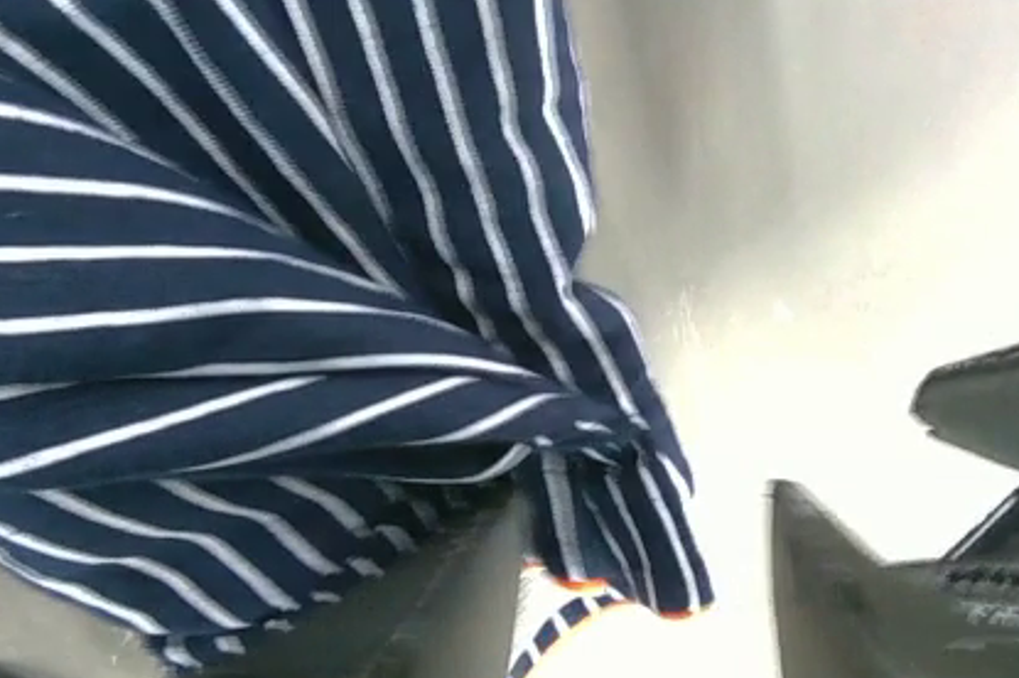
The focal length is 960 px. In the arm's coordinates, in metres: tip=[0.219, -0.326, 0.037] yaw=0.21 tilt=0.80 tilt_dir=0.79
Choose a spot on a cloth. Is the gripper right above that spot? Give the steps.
Cloth: at (214, 197)
Where the gripper would land: (639, 505)
Gap right in the picture ≈ -0.053 m
Gap up in the picture ≈ 0.058 m
Picture right, in the arm's axes = (cos(yaw), sin(yaw)) = (cos(0.21), sin(0.21)) = (0.978, 0.208)
Picture up, in the arm's axes = (-sin(yaw), cos(yaw)) = (-0.208, 0.978)
Move = gap right × picture right + gap up × picture up = -0.053 × (0.978, 0.208) + 0.058 × (-0.208, 0.978) = (-0.064, 0.046) m
Goal = tip + move = (0.219, -0.326) + (-0.064, 0.046) = (0.155, -0.280) m
Distance to move = √((-0.064)² + 0.046²) = 0.079 m
Lined up (within 0.02 m)? 0.079 ≥ 0.02, so no
